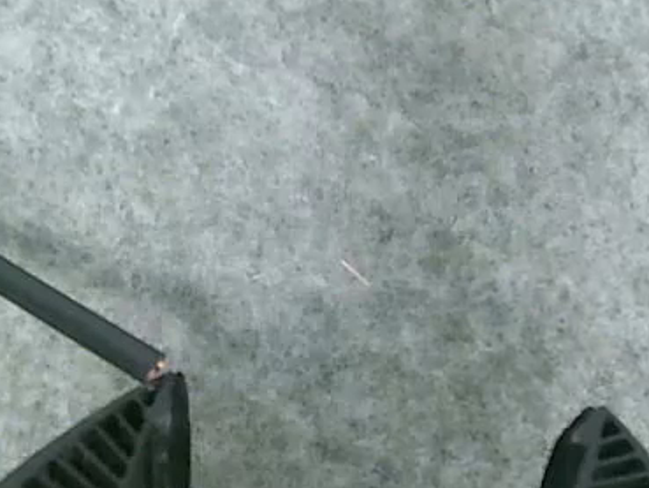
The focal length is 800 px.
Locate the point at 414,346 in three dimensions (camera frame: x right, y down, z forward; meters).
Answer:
(0.018, 0.020, 0.160)

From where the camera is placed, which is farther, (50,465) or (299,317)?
(299,317)

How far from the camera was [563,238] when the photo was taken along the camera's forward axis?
17.5 centimetres

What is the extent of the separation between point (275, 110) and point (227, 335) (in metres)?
0.046

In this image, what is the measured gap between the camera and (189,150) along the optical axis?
152 mm

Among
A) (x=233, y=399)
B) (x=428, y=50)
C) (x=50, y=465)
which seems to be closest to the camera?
(x=50, y=465)

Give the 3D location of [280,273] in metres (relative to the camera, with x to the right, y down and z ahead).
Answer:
(-0.008, 0.006, 0.154)

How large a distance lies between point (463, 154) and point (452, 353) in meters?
0.041

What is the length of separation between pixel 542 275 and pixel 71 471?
11.0cm

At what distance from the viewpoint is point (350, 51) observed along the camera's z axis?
0.545ft

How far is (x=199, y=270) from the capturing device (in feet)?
0.489

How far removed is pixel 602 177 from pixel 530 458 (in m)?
0.062

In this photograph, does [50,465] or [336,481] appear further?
[336,481]

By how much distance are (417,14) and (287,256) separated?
5.9 centimetres

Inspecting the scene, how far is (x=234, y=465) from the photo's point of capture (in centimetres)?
14.5

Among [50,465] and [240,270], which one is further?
[240,270]

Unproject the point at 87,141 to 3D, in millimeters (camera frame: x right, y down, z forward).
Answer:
(-44, -19, 146)

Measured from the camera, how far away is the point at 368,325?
0.518 ft

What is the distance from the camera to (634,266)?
180 mm

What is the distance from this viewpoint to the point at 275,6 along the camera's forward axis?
0.163 m

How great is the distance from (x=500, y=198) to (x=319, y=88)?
4.4 centimetres

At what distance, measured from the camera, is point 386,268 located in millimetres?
161

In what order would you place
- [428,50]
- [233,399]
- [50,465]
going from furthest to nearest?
[428,50] → [233,399] → [50,465]
